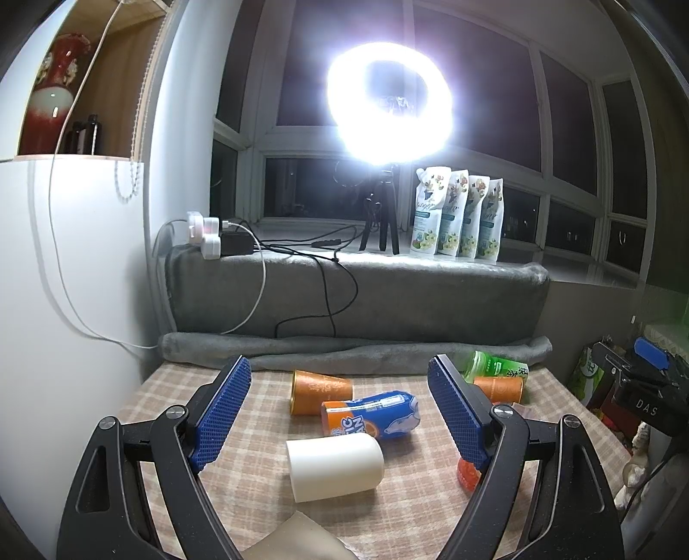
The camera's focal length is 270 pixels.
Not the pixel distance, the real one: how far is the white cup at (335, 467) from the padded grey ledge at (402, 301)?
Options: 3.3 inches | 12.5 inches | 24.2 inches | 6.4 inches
12.5 inches

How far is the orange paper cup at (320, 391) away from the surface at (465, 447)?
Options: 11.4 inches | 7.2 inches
11.4 inches

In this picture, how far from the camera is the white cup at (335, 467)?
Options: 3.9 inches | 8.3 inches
8.3 inches

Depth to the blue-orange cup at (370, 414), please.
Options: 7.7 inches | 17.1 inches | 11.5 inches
11.5 inches

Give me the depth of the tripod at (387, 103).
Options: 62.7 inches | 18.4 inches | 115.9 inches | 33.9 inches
18.4 inches

